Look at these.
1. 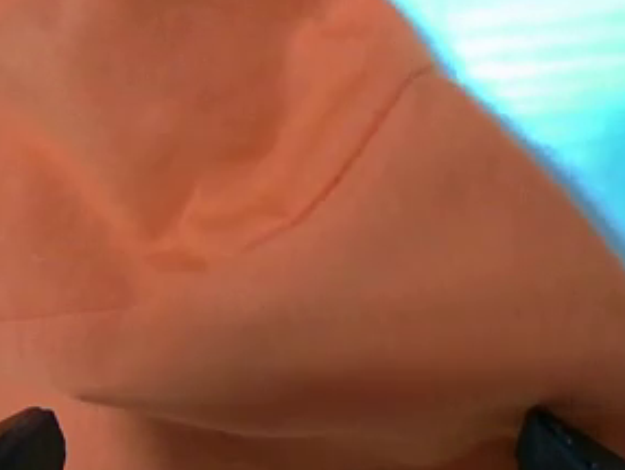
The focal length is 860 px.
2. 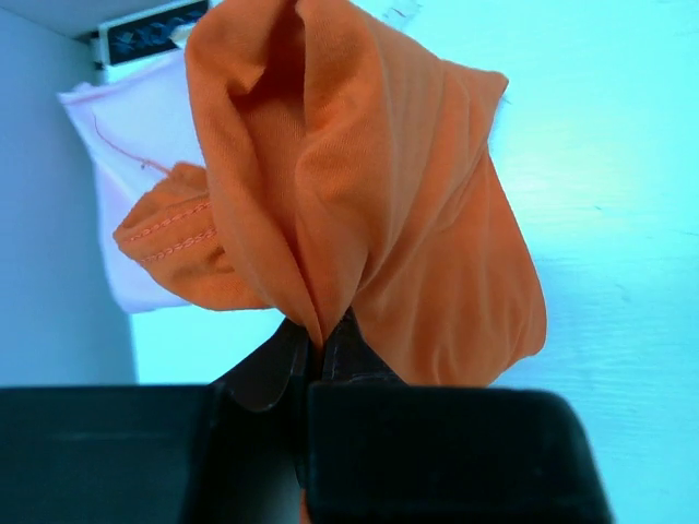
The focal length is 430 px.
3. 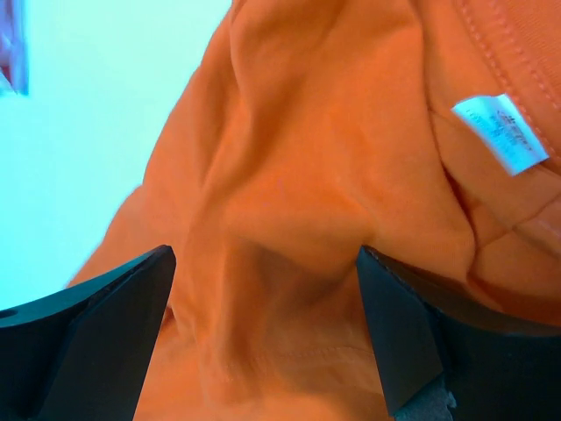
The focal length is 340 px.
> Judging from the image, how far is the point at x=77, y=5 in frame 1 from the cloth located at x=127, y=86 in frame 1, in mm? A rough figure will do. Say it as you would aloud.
seventeen millimetres
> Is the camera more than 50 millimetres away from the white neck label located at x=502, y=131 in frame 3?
yes
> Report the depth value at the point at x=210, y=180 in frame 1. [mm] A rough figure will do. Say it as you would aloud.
one hundred sixty-one millimetres
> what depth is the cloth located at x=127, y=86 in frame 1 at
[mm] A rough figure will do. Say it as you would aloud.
one hundred sixty-two millimetres
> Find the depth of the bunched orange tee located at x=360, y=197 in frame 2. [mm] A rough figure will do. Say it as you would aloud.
one hundred twelve millimetres
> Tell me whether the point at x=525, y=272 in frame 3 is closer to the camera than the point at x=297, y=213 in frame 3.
yes
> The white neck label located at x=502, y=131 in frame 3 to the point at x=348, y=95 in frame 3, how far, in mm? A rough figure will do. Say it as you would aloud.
fifty-eight millimetres
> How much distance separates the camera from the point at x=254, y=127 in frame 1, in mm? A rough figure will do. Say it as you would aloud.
one hundred fifty-eight millimetres
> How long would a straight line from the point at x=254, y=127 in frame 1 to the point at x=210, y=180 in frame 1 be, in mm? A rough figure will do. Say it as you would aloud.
thirteen millimetres
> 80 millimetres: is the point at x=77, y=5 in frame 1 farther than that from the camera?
yes
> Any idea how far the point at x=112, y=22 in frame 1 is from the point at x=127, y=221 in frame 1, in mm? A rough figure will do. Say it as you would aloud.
thirty-six millimetres
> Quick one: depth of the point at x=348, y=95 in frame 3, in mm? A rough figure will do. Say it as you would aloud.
one hundred thirty-seven millimetres
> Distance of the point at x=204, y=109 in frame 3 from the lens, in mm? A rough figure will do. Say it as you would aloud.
one hundred seventy millimetres
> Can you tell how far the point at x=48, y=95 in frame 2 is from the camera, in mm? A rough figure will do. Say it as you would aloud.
three hundred seventy-nine millimetres
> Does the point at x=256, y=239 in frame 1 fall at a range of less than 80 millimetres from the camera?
no
